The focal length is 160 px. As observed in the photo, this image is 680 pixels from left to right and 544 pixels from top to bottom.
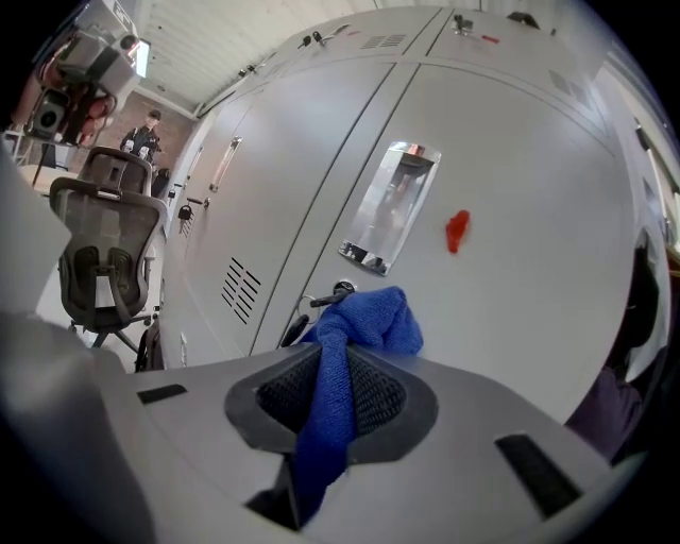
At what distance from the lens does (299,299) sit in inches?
5.60

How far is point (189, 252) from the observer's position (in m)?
0.257

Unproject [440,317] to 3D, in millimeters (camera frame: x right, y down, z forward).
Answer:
(68, 33, 95)

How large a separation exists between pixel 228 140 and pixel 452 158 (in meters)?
0.383

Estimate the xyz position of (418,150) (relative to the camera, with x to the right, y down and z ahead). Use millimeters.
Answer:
(63, -94, 104)

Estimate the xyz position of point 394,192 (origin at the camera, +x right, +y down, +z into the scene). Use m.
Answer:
(0.042, -0.057, 0.111)

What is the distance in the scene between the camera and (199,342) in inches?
9.24

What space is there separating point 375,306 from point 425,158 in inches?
4.75

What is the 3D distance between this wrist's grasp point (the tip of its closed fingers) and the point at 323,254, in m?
0.070

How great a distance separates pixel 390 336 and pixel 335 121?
0.696 feet

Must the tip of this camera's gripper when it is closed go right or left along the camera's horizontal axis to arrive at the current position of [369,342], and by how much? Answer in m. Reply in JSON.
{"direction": "right", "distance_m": 0.028}

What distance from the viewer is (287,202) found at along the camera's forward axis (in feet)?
0.502

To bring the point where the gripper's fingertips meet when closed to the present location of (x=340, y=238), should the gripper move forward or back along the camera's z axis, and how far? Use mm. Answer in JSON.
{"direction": "forward", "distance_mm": 21}

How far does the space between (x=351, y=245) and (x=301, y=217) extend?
0.192ft

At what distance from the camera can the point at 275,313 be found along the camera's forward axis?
0.503 ft

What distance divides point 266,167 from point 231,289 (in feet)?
0.536

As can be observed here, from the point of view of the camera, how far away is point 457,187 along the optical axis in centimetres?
9.2

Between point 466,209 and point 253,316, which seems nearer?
point 466,209

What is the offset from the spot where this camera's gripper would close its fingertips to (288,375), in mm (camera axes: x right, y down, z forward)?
(-18, 1, -36)

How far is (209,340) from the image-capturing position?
21.5cm

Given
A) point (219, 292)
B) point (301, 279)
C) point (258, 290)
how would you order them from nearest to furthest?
point (301, 279)
point (258, 290)
point (219, 292)

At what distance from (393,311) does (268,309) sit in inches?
4.87

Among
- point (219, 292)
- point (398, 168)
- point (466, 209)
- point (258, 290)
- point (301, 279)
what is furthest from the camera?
point (219, 292)

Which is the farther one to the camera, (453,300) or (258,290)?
(258,290)

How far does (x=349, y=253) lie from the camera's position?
4.89 inches

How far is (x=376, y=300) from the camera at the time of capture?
4.57 inches

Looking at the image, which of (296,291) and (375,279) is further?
(296,291)
